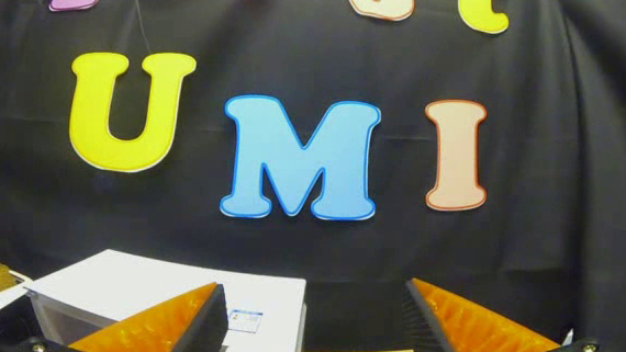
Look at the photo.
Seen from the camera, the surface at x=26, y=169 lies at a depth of 64.6 cm.
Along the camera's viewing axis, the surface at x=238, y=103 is 70.1 cm out.
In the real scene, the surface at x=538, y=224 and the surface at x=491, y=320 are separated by 78.1 cm, point to point.
